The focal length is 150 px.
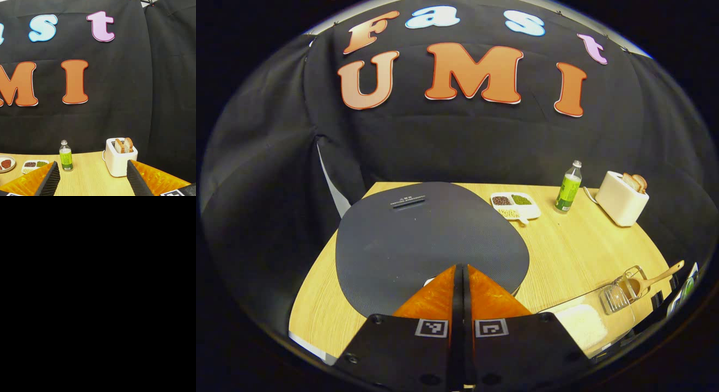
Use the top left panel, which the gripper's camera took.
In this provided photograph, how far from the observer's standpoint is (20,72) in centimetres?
80.2

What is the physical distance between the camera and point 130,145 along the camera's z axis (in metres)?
0.612

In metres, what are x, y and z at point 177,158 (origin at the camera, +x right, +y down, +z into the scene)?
(0.551, 0.461, 0.765)

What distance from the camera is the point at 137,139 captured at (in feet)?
3.335

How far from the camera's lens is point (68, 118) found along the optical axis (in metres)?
0.908

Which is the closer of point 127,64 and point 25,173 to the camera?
point 25,173

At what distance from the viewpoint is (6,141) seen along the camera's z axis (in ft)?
2.708

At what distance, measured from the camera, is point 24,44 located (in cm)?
78.7

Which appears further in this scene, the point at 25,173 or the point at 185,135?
the point at 185,135

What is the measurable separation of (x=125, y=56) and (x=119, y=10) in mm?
453

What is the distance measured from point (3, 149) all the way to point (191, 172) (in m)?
1.337

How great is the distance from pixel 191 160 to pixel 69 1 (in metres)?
1.514

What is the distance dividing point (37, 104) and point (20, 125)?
21.3 centimetres

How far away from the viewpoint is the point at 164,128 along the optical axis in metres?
0.910

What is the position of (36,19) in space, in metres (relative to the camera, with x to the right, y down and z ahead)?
(-0.420, -0.624, 0.779)

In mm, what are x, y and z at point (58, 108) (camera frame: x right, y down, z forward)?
(-258, 76, 887)

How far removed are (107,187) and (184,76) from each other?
0.824 meters

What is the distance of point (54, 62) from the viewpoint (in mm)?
847

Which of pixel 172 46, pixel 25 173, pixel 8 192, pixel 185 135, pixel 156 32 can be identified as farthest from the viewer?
pixel 156 32

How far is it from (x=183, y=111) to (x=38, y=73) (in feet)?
3.147

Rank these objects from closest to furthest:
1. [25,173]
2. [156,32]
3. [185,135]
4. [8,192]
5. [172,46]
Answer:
[8,192], [25,173], [185,135], [172,46], [156,32]

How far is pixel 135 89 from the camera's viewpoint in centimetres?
97.0

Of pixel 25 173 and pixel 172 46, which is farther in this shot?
pixel 172 46
